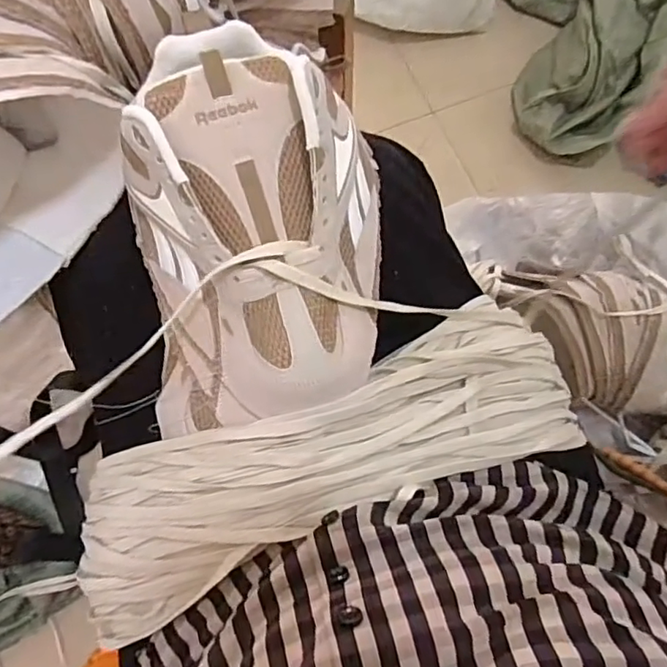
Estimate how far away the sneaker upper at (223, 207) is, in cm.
35.2
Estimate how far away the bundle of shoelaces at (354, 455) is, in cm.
37.9
